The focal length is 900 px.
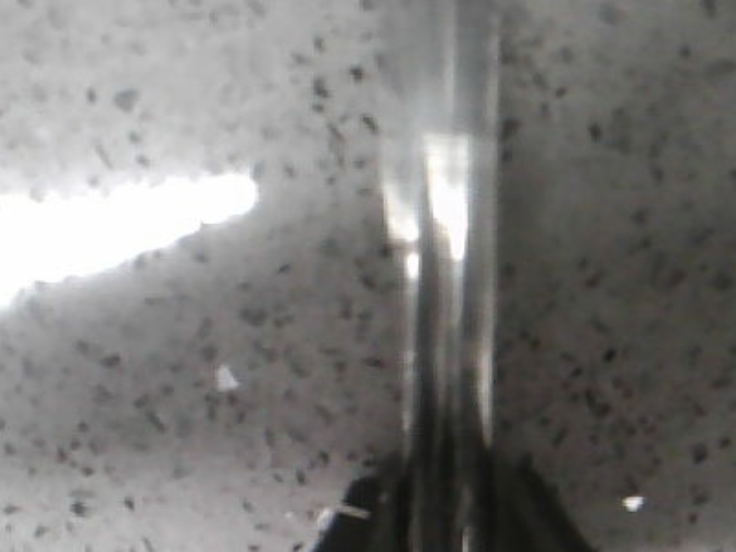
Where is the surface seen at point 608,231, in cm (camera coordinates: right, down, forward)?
(3.0, -0.6, 11.1)

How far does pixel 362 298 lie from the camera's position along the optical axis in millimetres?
114

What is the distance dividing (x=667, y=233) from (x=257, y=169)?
51mm

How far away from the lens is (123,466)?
0.121m

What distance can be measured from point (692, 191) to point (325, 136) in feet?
0.149

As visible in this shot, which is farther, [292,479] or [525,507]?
[292,479]

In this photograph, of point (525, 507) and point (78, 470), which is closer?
point (525, 507)

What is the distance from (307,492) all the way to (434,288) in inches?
1.32

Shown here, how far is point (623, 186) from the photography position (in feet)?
0.358

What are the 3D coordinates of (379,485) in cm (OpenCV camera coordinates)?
(0.1, 2.5, 10.8)

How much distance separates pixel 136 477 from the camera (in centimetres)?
12.2

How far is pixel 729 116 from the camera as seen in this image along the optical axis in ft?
0.349

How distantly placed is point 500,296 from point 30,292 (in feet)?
0.189

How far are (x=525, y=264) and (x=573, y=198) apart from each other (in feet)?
0.033

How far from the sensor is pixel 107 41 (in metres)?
0.104

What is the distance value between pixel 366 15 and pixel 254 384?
0.048 m

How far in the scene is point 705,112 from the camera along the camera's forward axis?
0.106 m

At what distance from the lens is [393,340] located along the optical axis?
0.378 ft

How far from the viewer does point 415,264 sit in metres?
0.112

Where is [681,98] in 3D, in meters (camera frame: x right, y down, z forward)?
(0.037, -0.021, 0.106)
